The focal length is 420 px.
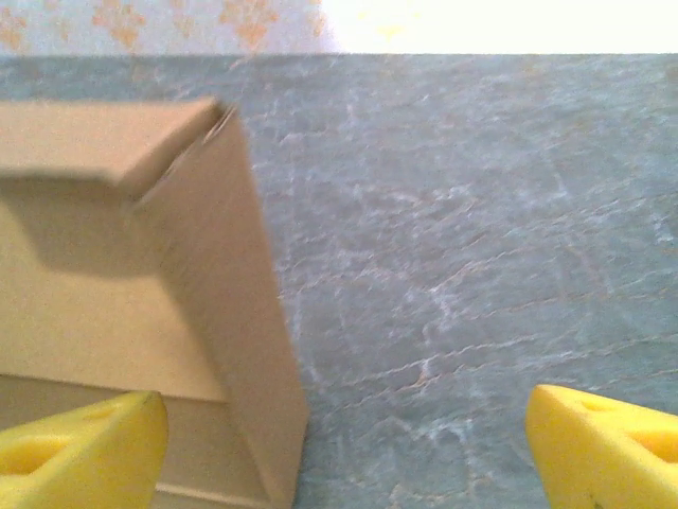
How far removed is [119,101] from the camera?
39.4cm

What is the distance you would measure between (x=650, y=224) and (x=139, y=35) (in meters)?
0.50

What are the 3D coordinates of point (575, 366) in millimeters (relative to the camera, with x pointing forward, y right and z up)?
(195, 111, -55)

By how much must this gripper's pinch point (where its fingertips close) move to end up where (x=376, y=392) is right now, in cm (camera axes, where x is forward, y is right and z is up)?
(10.0, 1.5, -3.1)

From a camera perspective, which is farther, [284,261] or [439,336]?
[284,261]

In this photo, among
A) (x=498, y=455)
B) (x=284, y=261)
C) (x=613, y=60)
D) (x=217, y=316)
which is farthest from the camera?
(x=613, y=60)

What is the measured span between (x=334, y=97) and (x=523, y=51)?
0.20 metres

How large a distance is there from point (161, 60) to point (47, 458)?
469mm

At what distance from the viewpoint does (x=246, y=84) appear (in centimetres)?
39.9

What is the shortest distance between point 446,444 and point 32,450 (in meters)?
0.15

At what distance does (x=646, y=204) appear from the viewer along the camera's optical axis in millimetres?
262

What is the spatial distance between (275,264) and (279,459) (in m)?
0.12

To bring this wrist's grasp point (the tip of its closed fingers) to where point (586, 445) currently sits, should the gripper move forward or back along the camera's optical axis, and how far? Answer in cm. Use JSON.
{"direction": "back", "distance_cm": 2.1}

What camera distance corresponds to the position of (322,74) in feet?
1.31

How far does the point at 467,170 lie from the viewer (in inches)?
11.59

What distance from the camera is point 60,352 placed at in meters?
0.18

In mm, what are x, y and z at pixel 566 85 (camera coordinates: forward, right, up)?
(362, 197, 146)

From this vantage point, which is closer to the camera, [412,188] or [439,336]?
[439,336]

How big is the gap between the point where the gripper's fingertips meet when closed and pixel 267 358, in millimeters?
40

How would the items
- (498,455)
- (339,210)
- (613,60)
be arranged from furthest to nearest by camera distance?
(613,60) → (339,210) → (498,455)

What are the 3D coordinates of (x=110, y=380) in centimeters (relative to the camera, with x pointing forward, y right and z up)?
(19.2, -10.9, -6.0)

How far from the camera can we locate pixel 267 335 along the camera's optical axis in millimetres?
124

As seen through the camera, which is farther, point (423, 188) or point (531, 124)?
point (531, 124)

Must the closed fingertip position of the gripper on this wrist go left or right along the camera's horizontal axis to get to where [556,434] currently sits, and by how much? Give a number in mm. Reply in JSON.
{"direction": "right", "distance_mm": 42}

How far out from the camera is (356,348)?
20.9 centimetres

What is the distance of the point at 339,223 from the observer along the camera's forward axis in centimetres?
26.8

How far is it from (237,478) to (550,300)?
17.5 cm
